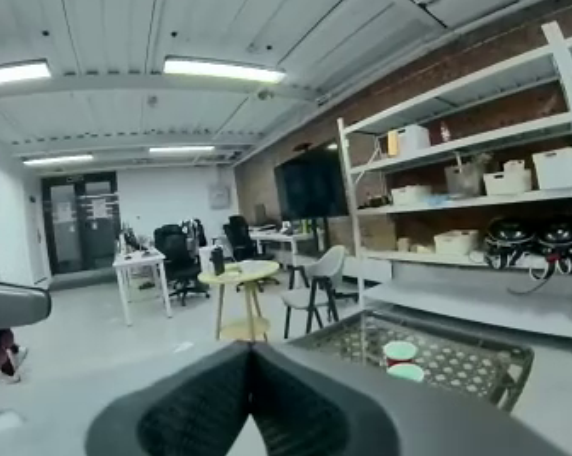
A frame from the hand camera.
Of the surface at (x=264, y=36) and the surface at (x=377, y=278), the one farther from the camera is the surface at (x=377, y=278).
From the lens, the surface at (x=361, y=145) is about 3.18m away.
The surface at (x=155, y=261) is at a depth of 2.74m.
From the lens, the surface at (x=319, y=19) is about 2.04m away.
